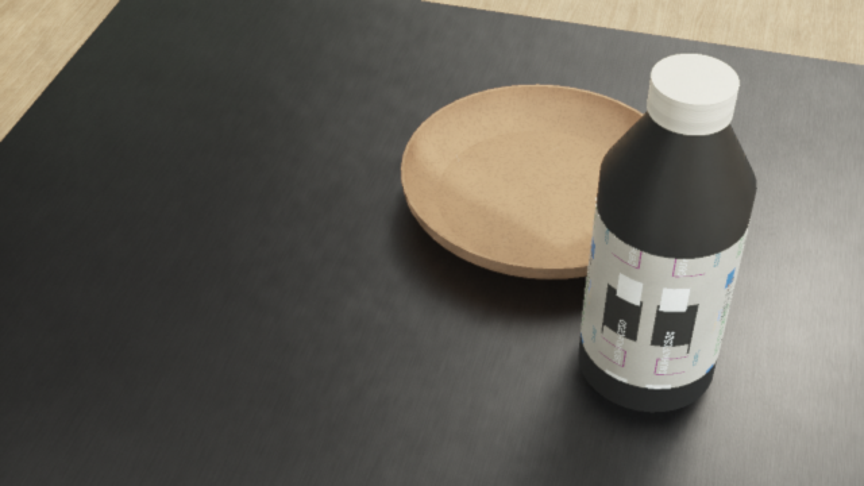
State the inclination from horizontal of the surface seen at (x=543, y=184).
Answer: approximately 0 deg
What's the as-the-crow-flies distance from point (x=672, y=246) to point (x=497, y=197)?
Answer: approximately 17 cm
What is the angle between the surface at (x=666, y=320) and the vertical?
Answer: approximately 0 deg
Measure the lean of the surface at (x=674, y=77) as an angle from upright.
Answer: approximately 90 deg
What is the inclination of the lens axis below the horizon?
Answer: approximately 43 deg
